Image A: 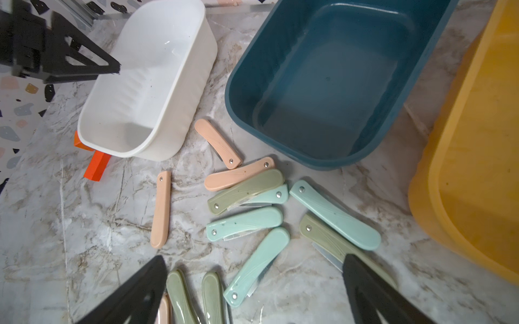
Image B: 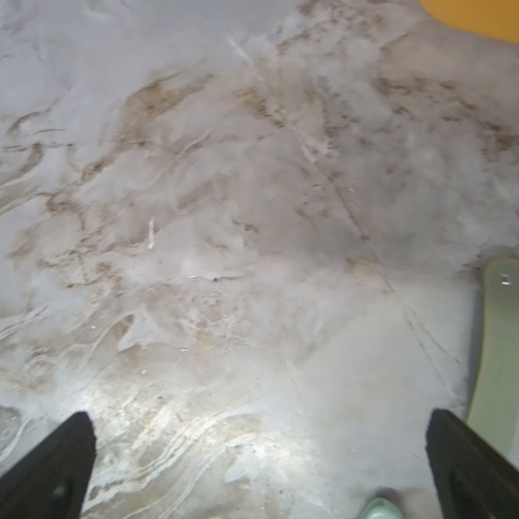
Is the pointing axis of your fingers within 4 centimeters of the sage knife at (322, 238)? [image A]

No

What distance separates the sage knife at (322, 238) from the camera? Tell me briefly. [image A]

Its depth is about 18.8 centimeters.

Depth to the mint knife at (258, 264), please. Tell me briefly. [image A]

It's roughly 20.0 centimeters from the lens.

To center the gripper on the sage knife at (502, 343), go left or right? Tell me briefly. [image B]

Looks like right.

